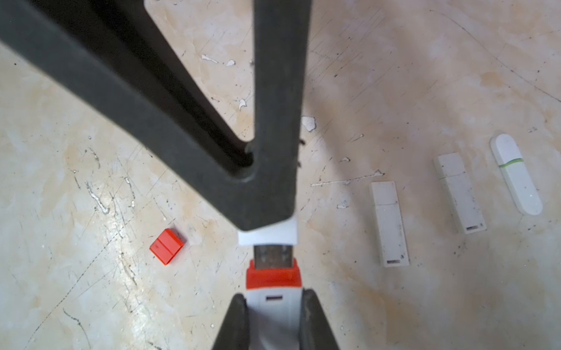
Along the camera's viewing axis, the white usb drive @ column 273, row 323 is 0.10 meters out.
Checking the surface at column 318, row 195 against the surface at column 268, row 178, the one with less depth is the surface at column 268, row 178.
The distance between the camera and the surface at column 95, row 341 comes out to 0.18 meters.
